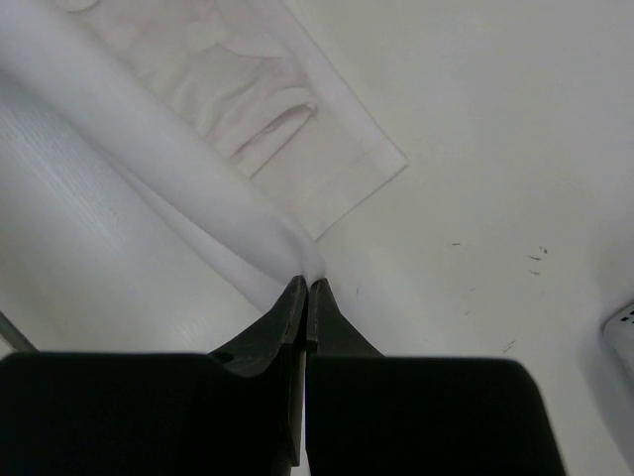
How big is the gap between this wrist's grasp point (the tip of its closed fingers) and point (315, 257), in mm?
22

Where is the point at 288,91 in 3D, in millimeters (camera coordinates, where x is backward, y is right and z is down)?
(-299, -29, -110)

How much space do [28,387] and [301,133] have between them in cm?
29.8

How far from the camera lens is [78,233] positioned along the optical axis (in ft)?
1.004

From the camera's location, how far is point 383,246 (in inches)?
13.34

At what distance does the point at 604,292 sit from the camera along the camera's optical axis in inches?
14.72

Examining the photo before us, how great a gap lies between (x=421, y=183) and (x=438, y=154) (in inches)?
1.13

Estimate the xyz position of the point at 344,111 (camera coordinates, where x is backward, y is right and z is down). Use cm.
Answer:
(-31.5, 1.5, -10.0)

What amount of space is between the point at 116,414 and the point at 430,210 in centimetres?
32.8

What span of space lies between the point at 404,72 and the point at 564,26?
0.146m

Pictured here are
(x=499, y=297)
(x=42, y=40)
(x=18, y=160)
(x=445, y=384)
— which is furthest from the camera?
(x=499, y=297)

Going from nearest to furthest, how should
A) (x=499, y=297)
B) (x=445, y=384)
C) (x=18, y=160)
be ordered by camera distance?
(x=445, y=384) < (x=18, y=160) < (x=499, y=297)

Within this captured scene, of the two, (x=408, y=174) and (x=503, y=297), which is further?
(x=503, y=297)

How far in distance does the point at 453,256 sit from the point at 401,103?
0.460 ft

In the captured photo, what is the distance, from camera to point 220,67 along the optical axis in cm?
29.3

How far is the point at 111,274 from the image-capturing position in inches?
12.37

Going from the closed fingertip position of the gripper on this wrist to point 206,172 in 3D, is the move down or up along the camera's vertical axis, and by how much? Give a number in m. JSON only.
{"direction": "up", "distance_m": 0.047}

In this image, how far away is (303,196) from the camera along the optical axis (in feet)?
1.059

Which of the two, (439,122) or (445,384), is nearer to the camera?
(445,384)

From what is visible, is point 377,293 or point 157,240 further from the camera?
point 377,293

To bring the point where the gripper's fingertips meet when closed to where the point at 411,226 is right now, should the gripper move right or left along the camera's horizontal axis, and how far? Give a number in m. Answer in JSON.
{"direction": "right", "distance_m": 0.080}

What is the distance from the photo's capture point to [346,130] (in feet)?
1.042

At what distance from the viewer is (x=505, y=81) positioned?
0.328 meters

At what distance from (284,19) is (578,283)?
0.352 metres

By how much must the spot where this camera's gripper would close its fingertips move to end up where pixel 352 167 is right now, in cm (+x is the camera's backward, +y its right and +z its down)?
(-17.4, 2.8, -7.6)

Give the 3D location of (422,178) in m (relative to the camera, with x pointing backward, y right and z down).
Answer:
(-0.333, 0.083, -0.048)

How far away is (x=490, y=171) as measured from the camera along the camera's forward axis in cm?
34.0
